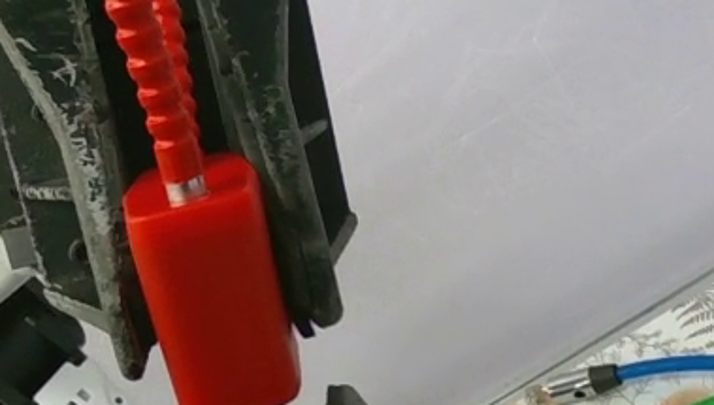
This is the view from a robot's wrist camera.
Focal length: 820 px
Query: Which of the two, the surface at (221, 249) or the surface at (545, 313), is further from the camera?
Result: The surface at (545, 313).
Query: How much farther into the scene does the surface at (353, 309) lie than the surface at (228, 185) (cm)?
Result: 70.4 cm.
Query: Tell me the distance between the surface at (545, 313) and the surface at (228, 185). Measure in cm.
Result: 77.4 cm.
Query: Tell me how far into the scene the surface at (622, 106) sits, measured from the camera. Measure in cm.
Result: 78.6 cm.
Query: If you measured from the camera, would the surface at (4, 83) or the surface at (605, 302) be closer?
Result: The surface at (4, 83).
